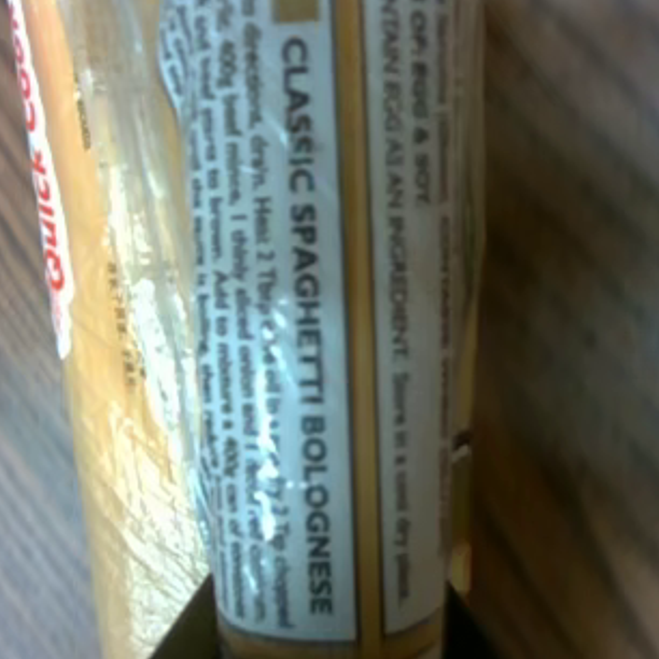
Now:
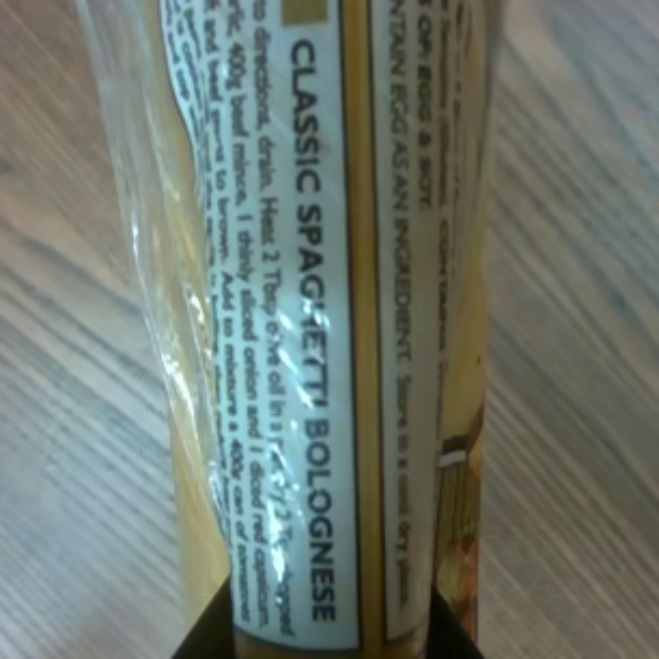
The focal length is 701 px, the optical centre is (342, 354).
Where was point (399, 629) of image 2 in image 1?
on the gripper
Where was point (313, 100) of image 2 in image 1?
moved
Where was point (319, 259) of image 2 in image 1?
moved
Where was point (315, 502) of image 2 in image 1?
moved
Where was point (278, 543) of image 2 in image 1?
moved
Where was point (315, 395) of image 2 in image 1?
moved
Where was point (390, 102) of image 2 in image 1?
moved
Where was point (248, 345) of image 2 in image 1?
moved
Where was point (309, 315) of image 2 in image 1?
moved
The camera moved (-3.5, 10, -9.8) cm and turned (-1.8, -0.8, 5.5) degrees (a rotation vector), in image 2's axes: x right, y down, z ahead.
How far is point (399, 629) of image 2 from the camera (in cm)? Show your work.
Match in image 1: it moves with the camera, so can't triangulate
Depth by eye ≈ 6.4 cm
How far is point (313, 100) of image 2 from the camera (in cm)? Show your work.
Match in image 1: it moved, so can't triangulate
Depth by eye ≈ 5.7 cm
